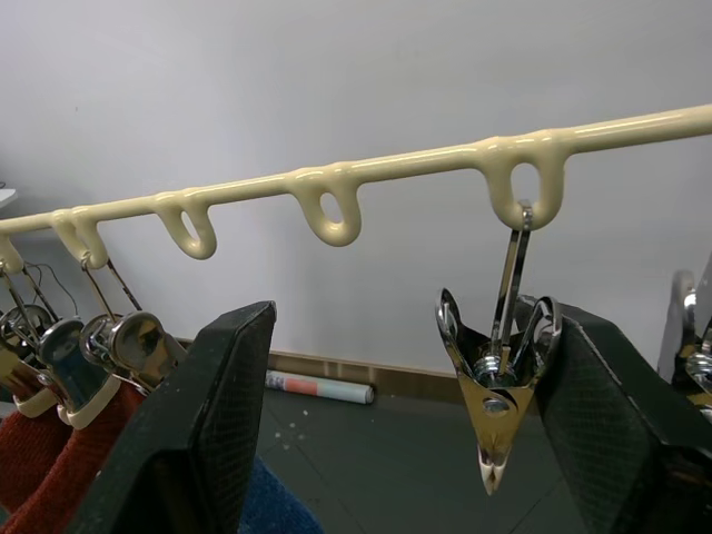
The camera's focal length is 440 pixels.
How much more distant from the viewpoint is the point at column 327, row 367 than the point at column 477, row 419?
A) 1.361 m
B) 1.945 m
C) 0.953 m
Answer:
C
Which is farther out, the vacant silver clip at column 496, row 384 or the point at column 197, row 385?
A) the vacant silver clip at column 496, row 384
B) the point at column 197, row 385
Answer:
A
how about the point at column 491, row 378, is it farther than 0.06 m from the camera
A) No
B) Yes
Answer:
B
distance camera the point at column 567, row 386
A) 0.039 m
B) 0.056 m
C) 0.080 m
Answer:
C
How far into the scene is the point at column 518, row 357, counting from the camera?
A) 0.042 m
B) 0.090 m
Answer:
B
